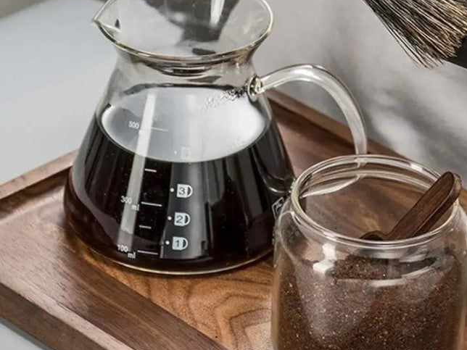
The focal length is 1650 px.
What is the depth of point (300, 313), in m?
0.71
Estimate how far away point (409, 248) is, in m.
0.71
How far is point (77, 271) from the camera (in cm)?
79.8
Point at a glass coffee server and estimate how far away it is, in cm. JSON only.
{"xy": [188, 131], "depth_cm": 78.6}
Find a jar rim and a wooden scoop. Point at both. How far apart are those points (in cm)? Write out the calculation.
Jar rim: at (356, 171), depth ≈ 78.1 cm
Wooden scoop: at (423, 210), depth ≈ 73.6 cm
Gap in the image plane ≈ 3.3 cm
Depth gap = 78.1 − 73.6 = 4.5 cm
Total distance = √(gap in the image plane² + depth gap²) = √(3.3² + 4.5²) = 5.6 cm
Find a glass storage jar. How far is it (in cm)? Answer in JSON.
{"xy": [368, 283], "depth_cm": 69.9}
